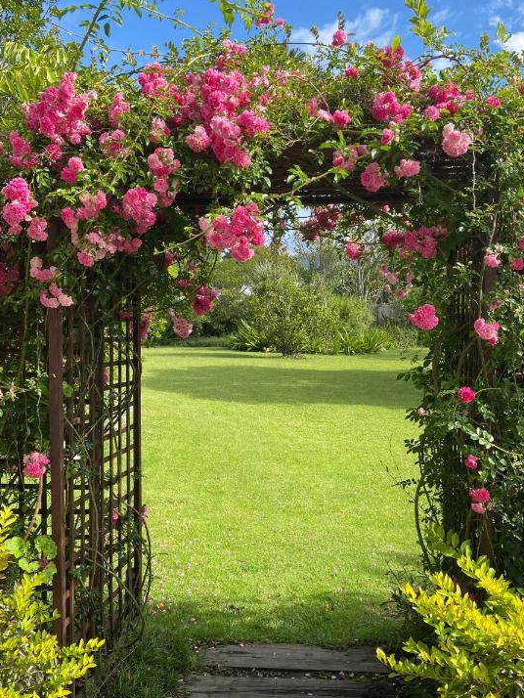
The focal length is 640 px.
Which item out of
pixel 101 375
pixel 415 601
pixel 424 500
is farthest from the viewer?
pixel 424 500

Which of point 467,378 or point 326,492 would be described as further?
point 326,492

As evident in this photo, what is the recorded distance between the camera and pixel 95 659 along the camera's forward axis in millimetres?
2887

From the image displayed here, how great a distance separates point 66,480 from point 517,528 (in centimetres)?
183

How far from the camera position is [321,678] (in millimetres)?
3117

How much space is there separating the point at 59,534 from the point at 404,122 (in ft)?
6.78

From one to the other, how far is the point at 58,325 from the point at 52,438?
0.45 m

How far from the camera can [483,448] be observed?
2.44 meters

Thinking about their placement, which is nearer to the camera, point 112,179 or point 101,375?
point 112,179

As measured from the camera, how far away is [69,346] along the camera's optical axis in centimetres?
262

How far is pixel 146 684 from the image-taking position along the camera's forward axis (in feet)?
9.57

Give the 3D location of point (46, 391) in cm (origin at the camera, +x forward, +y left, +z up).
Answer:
(255, 85, -17)

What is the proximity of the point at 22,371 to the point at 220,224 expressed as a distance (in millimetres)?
995

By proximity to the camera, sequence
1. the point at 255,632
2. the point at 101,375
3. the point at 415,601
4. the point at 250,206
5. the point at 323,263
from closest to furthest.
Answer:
the point at 415,601 < the point at 250,206 < the point at 101,375 < the point at 255,632 < the point at 323,263

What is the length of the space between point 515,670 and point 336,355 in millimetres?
18051

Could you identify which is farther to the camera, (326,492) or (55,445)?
(326,492)

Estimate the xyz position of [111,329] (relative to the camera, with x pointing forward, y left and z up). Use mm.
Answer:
(2935, 682, 85)

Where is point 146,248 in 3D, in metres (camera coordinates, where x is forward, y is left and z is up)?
(2.92, 0.52, 0.45)

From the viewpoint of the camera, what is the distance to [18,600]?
1883 mm

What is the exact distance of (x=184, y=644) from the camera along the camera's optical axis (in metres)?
3.38

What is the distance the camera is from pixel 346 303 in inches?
845

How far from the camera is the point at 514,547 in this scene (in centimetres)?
249

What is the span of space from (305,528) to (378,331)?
15.5m
